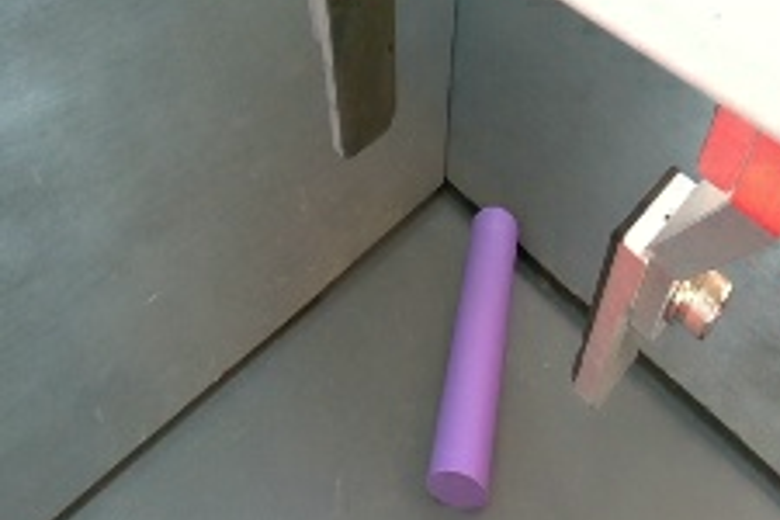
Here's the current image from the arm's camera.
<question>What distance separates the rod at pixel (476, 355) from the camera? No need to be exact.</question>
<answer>12 inches</answer>
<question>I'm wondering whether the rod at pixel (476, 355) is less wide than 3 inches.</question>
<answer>Yes</answer>
